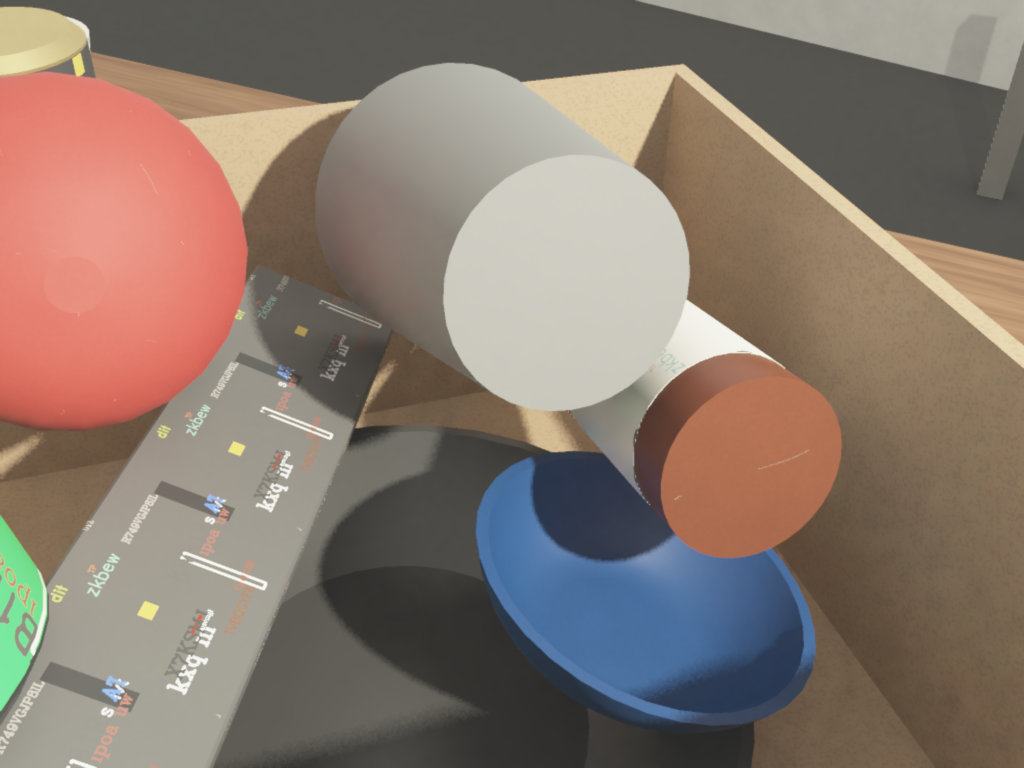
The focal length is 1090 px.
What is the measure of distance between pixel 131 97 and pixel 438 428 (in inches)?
5.36

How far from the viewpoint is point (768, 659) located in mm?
263

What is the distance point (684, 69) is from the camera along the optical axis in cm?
35.7

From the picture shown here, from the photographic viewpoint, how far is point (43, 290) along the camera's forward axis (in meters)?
0.22

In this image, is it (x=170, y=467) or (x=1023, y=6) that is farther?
(x=1023, y=6)

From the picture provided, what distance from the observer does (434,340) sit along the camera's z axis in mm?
234

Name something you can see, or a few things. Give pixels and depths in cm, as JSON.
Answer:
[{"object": "bottle", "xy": [720, 440], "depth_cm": 23.7}]

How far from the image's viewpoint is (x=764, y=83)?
314.0cm

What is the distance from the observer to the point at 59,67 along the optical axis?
32.7 centimetres

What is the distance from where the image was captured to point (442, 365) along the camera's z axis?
0.40 meters

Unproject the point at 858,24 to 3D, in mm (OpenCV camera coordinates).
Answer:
(1048, -1088, 3296)

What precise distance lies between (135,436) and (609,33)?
3300 mm

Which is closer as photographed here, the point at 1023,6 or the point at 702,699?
the point at 702,699

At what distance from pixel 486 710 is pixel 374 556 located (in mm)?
60

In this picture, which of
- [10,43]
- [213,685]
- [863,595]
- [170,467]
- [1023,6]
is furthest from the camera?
[1023,6]

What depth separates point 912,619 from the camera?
283 mm

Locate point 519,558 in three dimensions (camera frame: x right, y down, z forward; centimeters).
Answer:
(0.2, 4.4, 27.3)

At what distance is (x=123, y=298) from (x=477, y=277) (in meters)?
0.07
